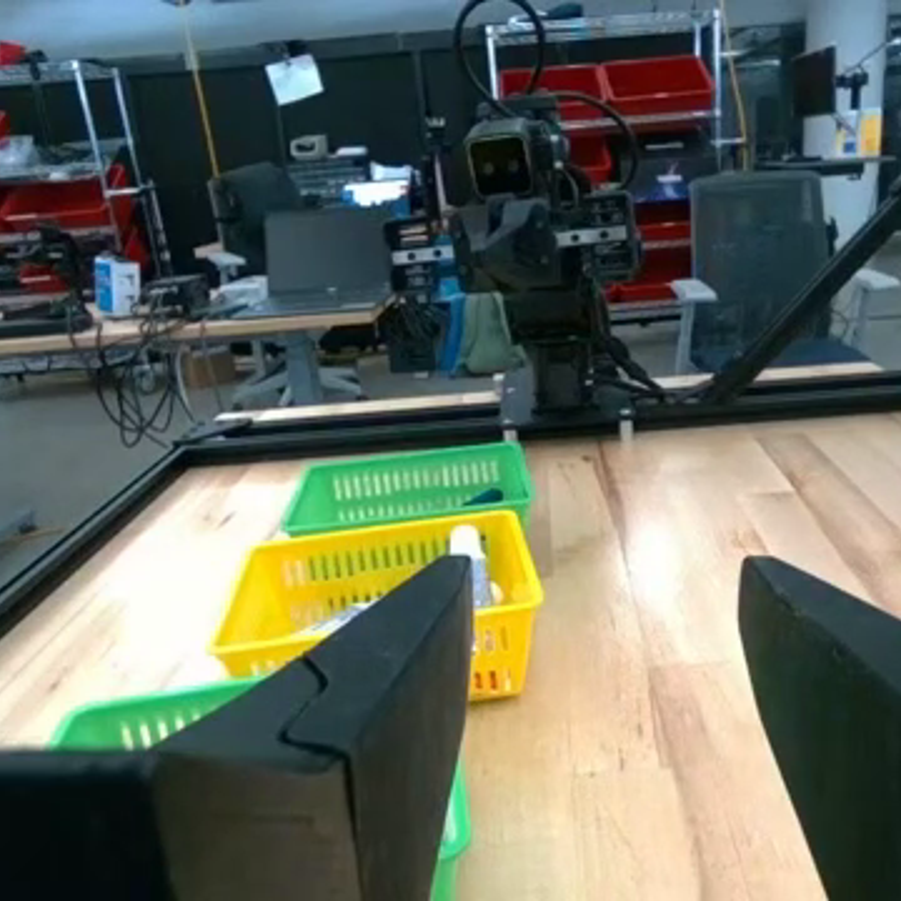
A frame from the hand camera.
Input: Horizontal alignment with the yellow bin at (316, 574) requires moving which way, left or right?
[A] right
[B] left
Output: [B]
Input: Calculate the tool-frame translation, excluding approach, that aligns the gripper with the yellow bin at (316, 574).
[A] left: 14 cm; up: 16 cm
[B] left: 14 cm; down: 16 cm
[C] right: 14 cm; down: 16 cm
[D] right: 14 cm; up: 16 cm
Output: [B]
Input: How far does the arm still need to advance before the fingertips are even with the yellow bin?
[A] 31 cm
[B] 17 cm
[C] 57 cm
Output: [A]
